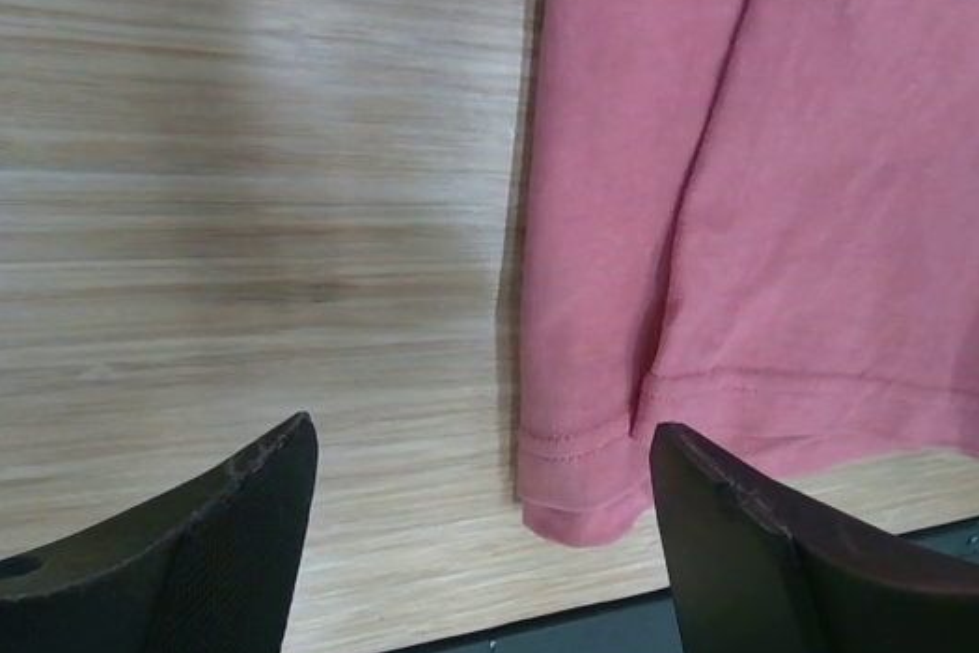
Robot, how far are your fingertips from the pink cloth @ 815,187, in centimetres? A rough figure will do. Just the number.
12
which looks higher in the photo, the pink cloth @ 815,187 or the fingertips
the pink cloth @ 815,187
